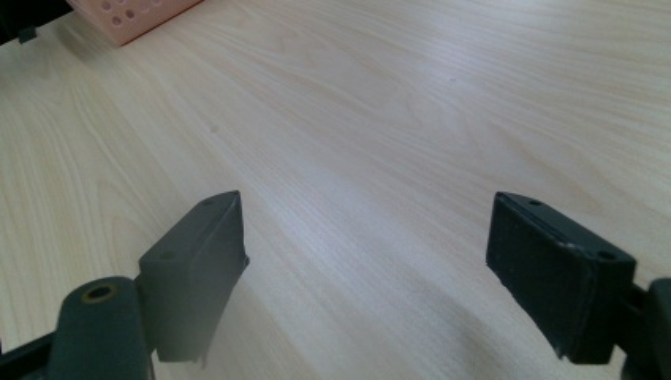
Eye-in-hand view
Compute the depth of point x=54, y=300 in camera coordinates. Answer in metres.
Maybe 0.177 m.
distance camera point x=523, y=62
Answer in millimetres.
216 mm or so.
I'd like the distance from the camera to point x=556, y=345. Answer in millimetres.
I'd say 73 mm.
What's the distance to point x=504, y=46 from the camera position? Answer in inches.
Roughly 9.0 in.
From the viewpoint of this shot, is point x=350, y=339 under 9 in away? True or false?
True
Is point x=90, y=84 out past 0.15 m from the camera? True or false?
True
